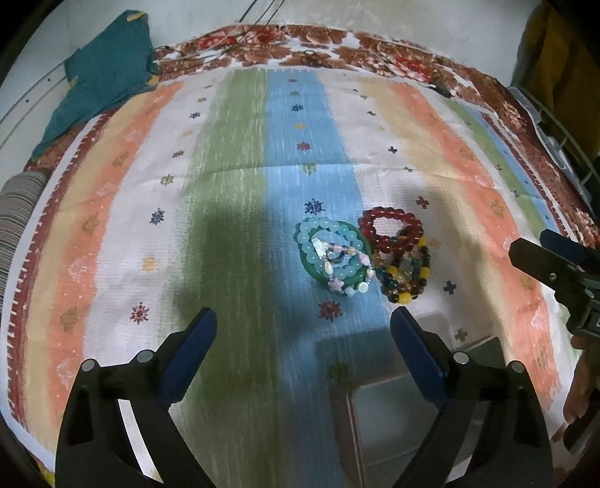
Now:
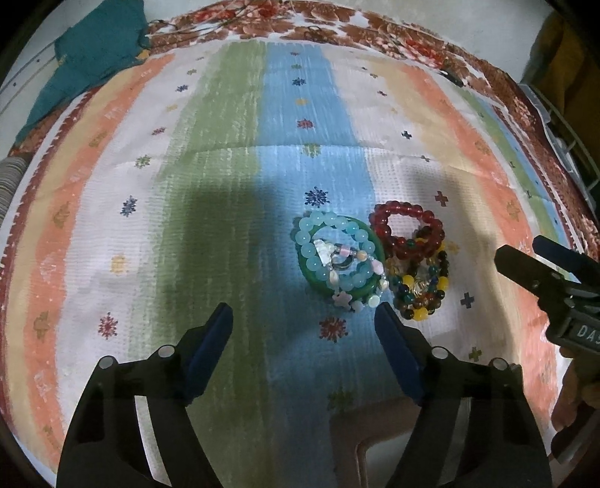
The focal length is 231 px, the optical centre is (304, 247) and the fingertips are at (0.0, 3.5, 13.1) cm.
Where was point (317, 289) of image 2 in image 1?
[316, 278]
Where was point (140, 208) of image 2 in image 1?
[167, 218]
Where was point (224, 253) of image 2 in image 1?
[241, 252]
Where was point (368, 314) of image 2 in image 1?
[359, 298]
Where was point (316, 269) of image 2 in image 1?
[314, 261]
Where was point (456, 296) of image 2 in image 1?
[439, 284]
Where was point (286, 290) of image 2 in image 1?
[291, 278]
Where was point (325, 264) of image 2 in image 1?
[321, 257]
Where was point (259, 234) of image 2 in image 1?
[268, 237]
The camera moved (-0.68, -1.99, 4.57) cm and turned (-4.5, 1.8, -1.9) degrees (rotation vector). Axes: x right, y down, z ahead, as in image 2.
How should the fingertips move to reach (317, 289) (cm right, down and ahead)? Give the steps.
In image 1: (316, 278)
Lens distortion: small
Corrected for the turn = (316, 278) rotated by (4.5, -1.8, 1.9) degrees = (308, 260)
Parallax in y = 260 - 289 = -29 px
Pixels from centre = 260 - 247 = 13 px
Depth = (focal length · move down - pixels from centre · move ahead) / parallax = (231 · (-1.99) - 13 · 4.57) / (-29) = (-459.69 - 59.41) / (-29) = -519.1 / (-29) = 17.9 cm
Right of the camera = (x - centre x) · depth / focal length = (317 - 304) · 17.9 / 231 = 1.0 cm
Down from the camera = (y - centre y) · depth / focal length = (289 - 247) · 17.9 / 231 = 3.3 cm
From the fingertips = (right, down, depth) - fingertips = (1.0, 3.3, 17.9) - (0.0, 3.5, 13.1) = (1.0, -0.2, 4.8) cm
Between the fingers? no
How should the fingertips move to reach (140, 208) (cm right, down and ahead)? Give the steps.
In image 1: (167, 218)
Lens distortion: too large to triangulate
Depth ≈ 17.8 cm
Right of the camera ≈ -15.7 cm
Down from the camera ≈ -3.8 cm
From the fingertips = (right, down, depth) - fingertips = (-15.7, -3.8, 17.8) - (0.0, 3.5, 13.1) = (-15.7, -7.3, 4.7) cm
Between the fingers? no
